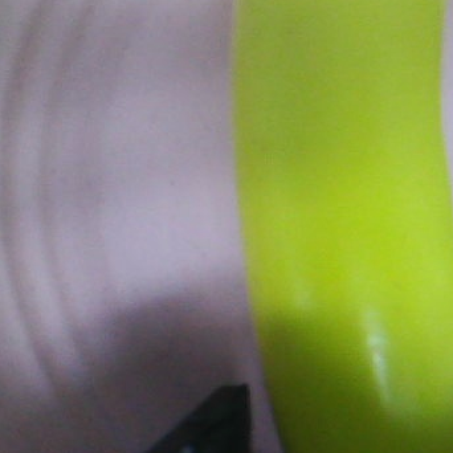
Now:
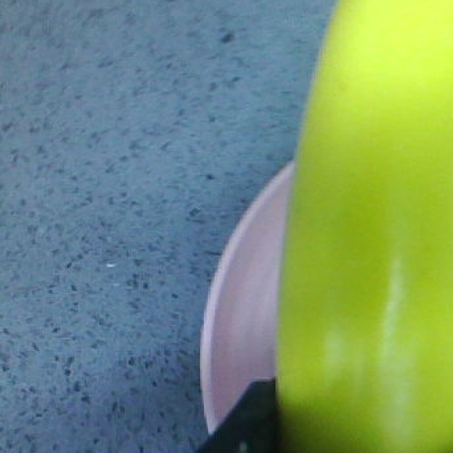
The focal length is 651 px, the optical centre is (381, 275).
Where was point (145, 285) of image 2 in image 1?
out of view
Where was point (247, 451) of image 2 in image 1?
on the gripper
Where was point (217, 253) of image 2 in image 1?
out of view
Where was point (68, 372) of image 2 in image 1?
out of view
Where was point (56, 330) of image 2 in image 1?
out of view
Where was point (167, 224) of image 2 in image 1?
out of view
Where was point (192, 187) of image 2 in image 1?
out of view
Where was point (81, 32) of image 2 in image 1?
out of view
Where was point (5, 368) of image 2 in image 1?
out of view
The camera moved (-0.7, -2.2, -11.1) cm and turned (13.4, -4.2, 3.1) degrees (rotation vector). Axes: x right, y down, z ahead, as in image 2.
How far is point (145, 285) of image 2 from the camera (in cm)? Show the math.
Match in image 1: out of view, so can't triangulate
Depth by eye ≈ 23.8 cm
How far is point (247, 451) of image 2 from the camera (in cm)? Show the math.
Match in image 1: it moves with the camera, so can't triangulate
Depth by eye ≈ 8.7 cm
